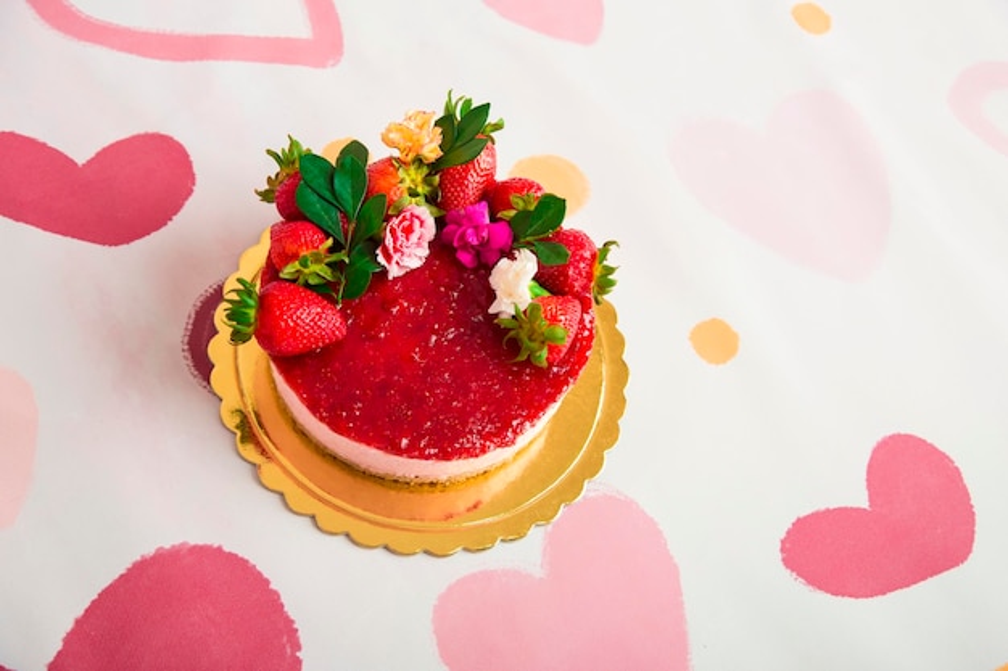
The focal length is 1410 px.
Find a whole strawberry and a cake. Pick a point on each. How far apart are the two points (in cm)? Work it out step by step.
Whole strawberry: at (466, 153), depth: about 65.7 cm
Cake: at (421, 300), depth: about 65.1 cm
Difference in the image plane: about 7.2 cm
Depth difference = 65.7 - 65.1 = 0.6 cm
Total distance = sqrt(difference in the image plane^2 + depth difference^2) = sqrt(7.2^2 + 0.6^2) = 7.2 cm
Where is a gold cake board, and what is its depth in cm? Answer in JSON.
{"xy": [421, 502], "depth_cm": 68.0}
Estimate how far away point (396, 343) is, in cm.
64.3
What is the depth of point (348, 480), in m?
0.679
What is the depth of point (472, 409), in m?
0.644
